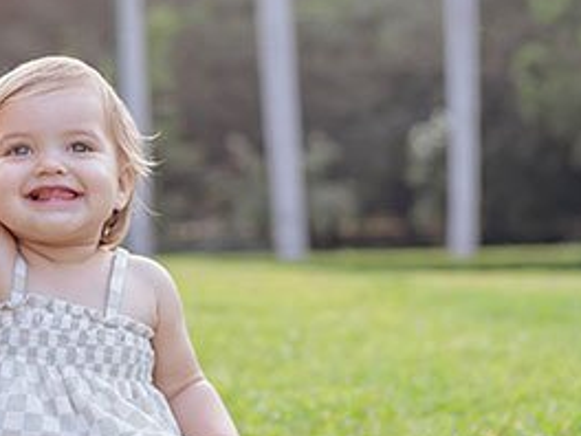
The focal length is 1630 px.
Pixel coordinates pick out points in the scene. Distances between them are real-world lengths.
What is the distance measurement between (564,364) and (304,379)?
3.67 feet

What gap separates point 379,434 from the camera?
4.88 metres

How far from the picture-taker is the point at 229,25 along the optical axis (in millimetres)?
32528

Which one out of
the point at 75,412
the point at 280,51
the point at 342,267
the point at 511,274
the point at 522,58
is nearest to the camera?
the point at 75,412

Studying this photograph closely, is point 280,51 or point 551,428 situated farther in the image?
point 280,51

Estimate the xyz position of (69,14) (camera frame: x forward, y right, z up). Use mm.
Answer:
(32264, -4406, 4062)

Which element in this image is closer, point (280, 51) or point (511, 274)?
point (511, 274)

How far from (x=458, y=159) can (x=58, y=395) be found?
19974 mm

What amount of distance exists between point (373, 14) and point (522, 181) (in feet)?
15.0

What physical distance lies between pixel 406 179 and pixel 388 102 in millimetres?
1650

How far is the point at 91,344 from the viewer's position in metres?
2.93

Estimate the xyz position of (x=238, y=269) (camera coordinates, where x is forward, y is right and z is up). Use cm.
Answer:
(1527, -48, -48)

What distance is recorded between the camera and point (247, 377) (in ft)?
20.4

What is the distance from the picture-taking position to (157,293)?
3.09m

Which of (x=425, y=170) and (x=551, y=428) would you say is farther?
(x=425, y=170)

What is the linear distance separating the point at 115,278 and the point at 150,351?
0.15 m

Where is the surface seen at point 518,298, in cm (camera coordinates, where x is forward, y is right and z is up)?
(997, 136, -48)

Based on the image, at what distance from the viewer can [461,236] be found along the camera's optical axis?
22.1 m

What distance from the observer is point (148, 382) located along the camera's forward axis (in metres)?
3.04

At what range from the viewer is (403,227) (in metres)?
33.6

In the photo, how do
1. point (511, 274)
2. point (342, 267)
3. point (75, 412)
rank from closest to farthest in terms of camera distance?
point (75, 412), point (511, 274), point (342, 267)

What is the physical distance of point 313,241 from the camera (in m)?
31.7

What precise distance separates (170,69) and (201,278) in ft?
64.3
